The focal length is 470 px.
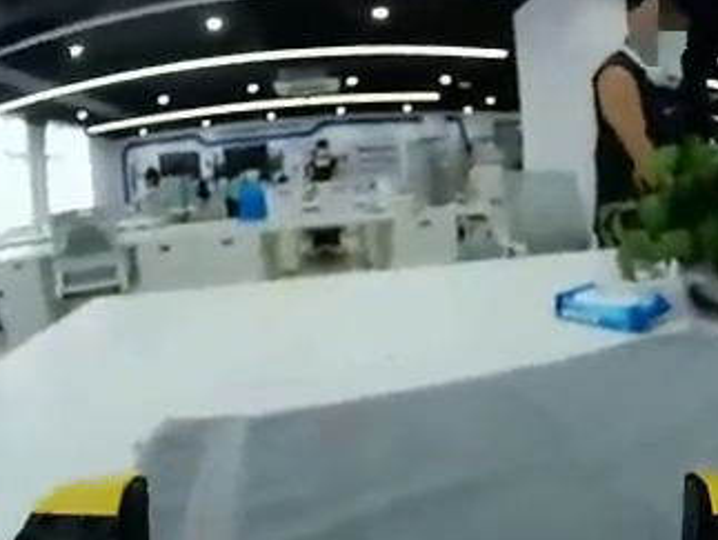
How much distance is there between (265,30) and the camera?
419.5cm

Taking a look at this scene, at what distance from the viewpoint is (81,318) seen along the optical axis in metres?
0.94

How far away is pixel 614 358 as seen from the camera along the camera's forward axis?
511 millimetres

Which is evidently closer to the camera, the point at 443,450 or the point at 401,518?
the point at 401,518

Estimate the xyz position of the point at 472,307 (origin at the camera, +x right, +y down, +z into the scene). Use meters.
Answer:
(0.198, 0.066, 0.809)

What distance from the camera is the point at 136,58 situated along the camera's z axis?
4.22 m

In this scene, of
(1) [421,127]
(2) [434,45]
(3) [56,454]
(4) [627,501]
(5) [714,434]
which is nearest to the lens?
(4) [627,501]

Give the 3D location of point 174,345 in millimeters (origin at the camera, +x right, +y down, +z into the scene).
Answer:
(-304, 121, 727)

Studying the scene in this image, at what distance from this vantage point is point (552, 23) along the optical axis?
10.852 feet

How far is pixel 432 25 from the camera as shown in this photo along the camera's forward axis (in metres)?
4.37

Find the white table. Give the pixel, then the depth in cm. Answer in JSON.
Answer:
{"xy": [281, 354], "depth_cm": 65.1}

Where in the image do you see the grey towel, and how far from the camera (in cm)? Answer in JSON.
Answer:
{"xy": [503, 487], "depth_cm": 31.0}

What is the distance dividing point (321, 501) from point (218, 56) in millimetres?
5077

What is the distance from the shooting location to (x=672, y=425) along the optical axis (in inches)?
13.45

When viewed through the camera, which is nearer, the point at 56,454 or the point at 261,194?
the point at 56,454

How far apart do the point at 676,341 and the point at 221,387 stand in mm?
601

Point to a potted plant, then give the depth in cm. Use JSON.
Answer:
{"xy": [716, 221], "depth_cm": 53.3}

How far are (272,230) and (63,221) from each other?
52.58 inches

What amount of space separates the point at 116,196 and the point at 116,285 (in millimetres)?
3137

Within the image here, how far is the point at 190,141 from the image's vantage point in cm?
526.5

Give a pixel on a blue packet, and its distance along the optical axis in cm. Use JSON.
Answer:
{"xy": [612, 305], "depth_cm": 62.0}
